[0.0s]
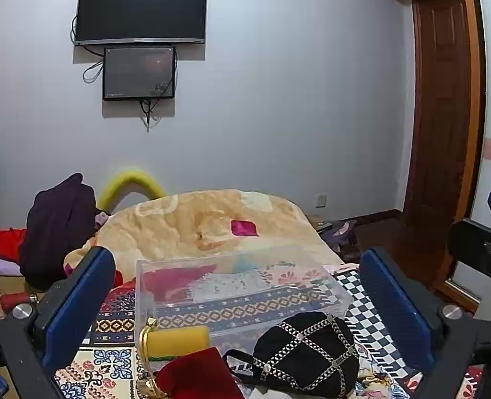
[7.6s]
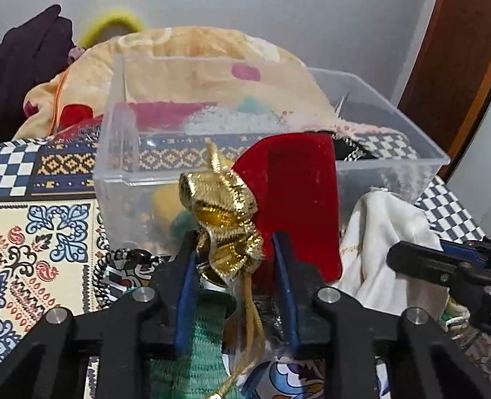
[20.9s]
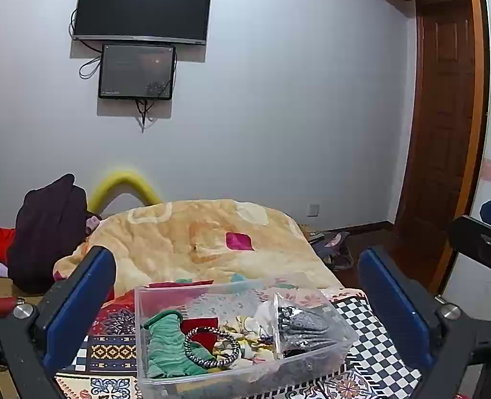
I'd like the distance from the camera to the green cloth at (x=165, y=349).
The camera is 0.31 m from the green cloth at (x=165, y=349).
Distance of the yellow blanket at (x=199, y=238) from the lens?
0.89 m, roughly.
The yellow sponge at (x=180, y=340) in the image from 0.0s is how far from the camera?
Depth: 0.25 m.
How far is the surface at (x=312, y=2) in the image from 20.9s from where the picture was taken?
Its depth is about 1.58 m.
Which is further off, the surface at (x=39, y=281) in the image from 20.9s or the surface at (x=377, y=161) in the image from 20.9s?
The more distant is the surface at (x=377, y=161) in the image from 20.9s.
